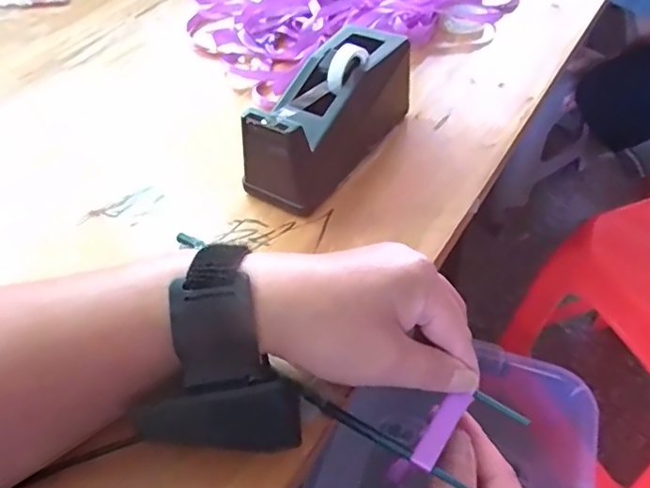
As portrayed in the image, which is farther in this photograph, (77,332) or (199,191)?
(199,191)

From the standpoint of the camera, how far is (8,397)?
22.2 centimetres

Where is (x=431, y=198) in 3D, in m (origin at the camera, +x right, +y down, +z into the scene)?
(0.076, -0.033, 0.375)

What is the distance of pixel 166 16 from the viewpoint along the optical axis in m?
0.61

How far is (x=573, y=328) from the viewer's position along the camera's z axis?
110.8cm

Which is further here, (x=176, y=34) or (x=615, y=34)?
(x=615, y=34)

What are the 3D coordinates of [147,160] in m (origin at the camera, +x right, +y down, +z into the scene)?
(-0.181, -0.086, 0.536)

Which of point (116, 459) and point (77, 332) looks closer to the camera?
point (77, 332)

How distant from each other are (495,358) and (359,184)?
511 millimetres

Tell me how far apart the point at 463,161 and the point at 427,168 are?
1.09 inches

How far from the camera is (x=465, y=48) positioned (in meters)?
0.52

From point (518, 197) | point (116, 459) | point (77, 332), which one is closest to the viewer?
point (77, 332)

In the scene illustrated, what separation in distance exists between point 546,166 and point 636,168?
27.7cm

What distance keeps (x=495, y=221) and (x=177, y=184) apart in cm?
86.9

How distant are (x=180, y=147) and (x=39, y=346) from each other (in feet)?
1.15

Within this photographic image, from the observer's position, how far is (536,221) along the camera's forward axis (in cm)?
132.3

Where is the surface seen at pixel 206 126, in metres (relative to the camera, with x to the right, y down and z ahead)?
(-0.122, -0.121, 0.539)

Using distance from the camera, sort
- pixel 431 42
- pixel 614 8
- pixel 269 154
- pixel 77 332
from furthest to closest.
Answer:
1. pixel 614 8
2. pixel 431 42
3. pixel 269 154
4. pixel 77 332

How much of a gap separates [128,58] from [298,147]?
31.7cm

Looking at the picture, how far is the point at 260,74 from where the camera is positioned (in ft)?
1.64

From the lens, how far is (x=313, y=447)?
26.2 centimetres

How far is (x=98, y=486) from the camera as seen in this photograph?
24.7 centimetres

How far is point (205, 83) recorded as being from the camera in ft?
1.75
